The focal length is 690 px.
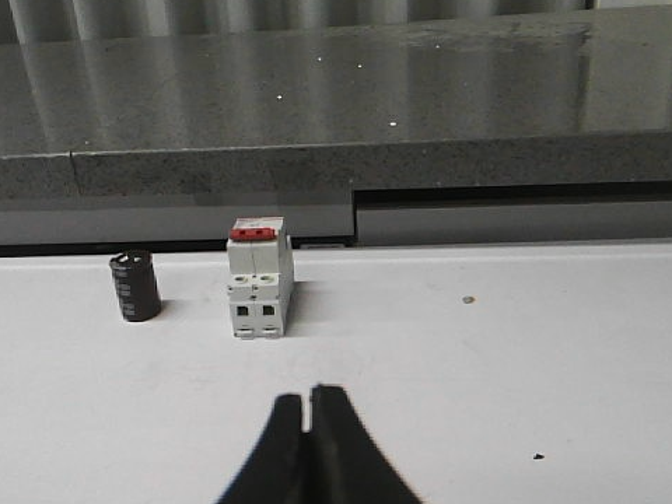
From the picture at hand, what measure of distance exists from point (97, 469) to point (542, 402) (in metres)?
0.251

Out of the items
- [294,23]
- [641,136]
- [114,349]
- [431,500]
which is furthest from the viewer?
[294,23]

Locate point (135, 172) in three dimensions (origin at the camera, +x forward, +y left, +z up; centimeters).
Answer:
(55.6, 16.4, 6.4)

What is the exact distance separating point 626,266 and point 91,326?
0.403 metres

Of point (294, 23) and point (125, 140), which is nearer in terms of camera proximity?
point (125, 140)

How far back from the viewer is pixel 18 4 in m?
1.105

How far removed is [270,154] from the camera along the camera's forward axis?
0.546 m

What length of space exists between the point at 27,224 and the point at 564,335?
1.500 ft

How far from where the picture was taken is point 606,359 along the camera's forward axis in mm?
436

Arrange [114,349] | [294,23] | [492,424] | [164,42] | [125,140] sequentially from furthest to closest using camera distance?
[294,23] > [164,42] > [125,140] > [114,349] > [492,424]

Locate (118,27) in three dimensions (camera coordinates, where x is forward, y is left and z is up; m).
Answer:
(1.134, 0.360, 0.372)

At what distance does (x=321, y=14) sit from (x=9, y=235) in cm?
65.1

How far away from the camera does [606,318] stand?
0.476m

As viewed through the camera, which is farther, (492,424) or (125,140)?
(125,140)

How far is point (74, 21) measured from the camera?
3.703ft

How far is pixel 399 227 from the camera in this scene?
588 mm

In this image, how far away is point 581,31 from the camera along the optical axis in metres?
0.907

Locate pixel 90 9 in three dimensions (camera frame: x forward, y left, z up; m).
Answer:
(1.105, 0.396, 0.392)

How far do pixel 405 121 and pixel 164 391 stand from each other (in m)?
0.303

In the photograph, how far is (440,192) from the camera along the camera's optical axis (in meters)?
0.579

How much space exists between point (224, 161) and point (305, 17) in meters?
0.617

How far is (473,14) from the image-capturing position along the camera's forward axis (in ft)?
3.515
